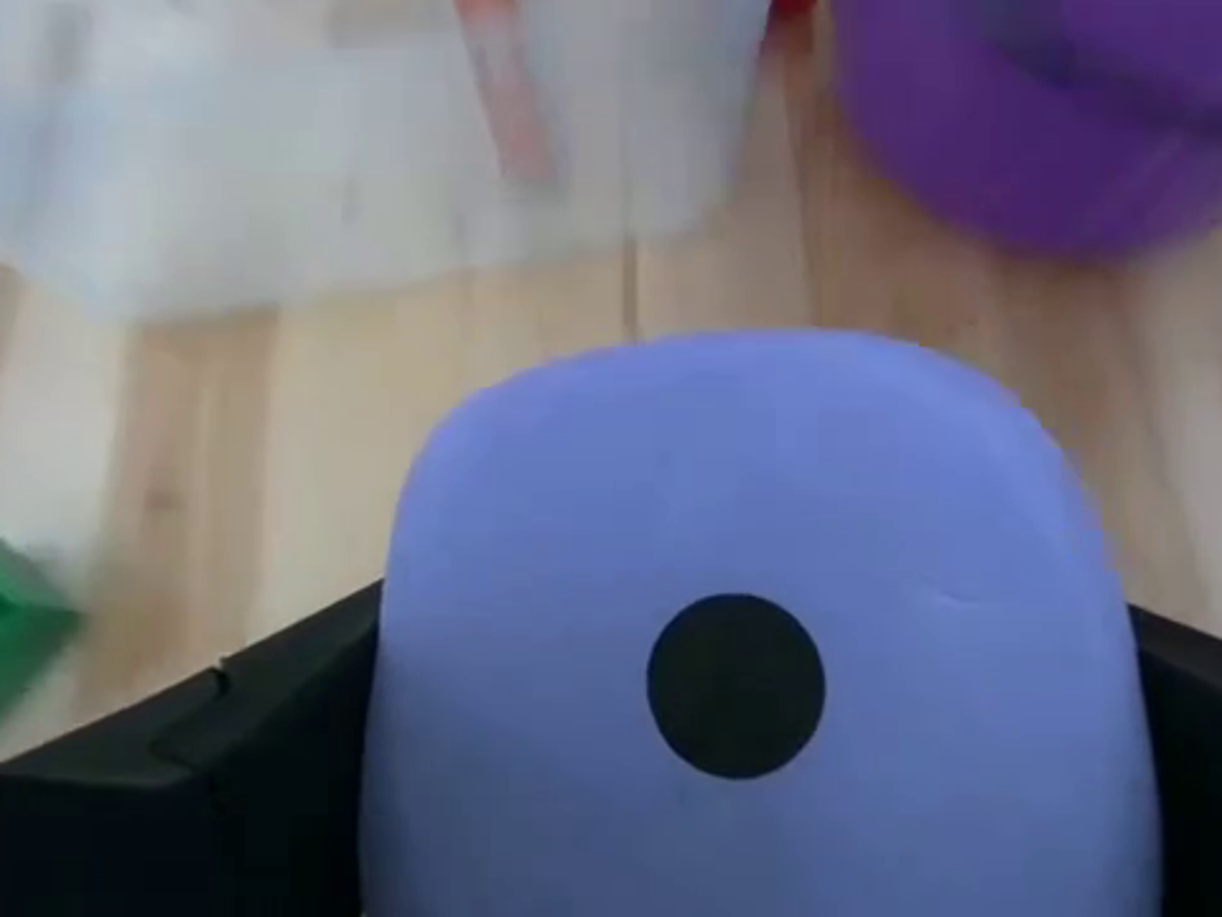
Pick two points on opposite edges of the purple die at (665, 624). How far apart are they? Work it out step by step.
True span ≈ 7.0 cm
Edge pixels: (383, 624), (1129, 624)
Span in pixels = 1129 − 383 = 746 px
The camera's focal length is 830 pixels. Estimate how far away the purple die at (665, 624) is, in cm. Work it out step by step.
Distance from the camera = focal length × true span ÷ span in pixels = 830 × 7.0 ÷ 746 = 7.8 cm
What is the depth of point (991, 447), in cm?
7.8
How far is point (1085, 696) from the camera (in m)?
0.07
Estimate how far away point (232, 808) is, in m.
0.06
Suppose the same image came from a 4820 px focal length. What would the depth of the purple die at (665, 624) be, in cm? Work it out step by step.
Distance from the camera = focal length × true span ÷ span in pixels = 4820 × 7.0 ÷ 746 = 45.2 cm
